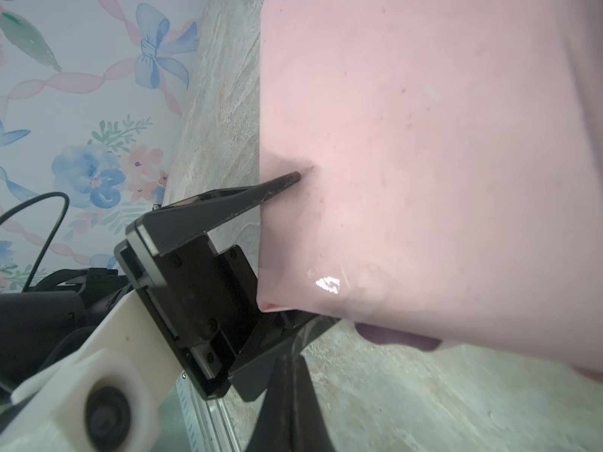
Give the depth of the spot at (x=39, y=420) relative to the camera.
6.4 cm.

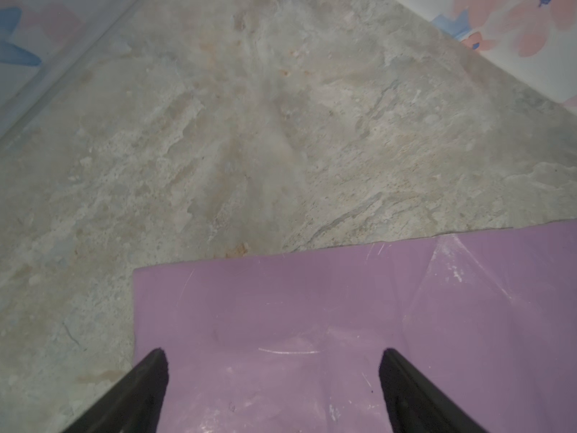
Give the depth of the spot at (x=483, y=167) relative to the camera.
29.8 cm.

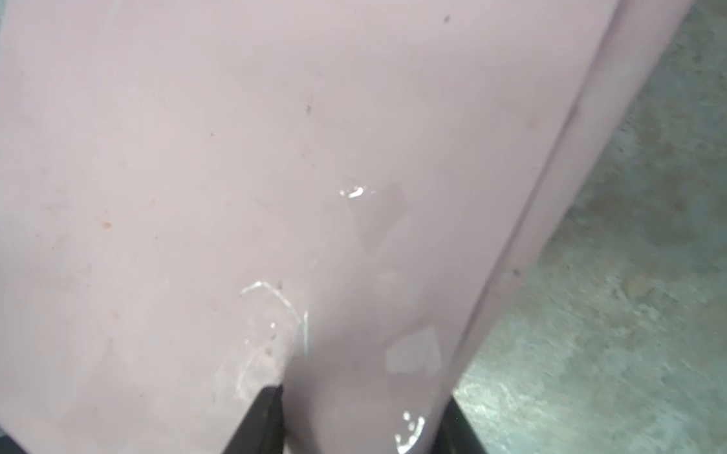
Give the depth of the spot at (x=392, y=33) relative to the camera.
7.7 cm.

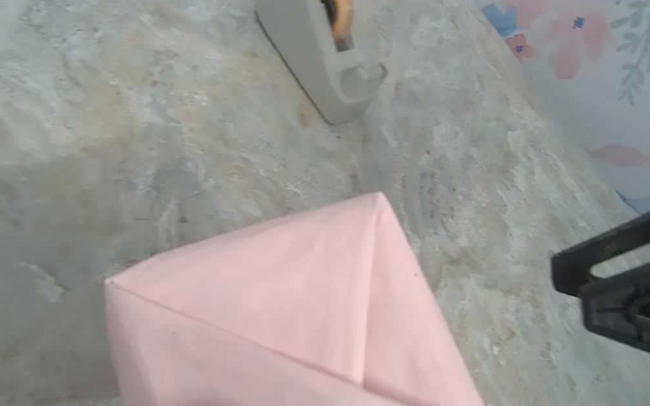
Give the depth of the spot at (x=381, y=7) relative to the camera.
48.5 cm.

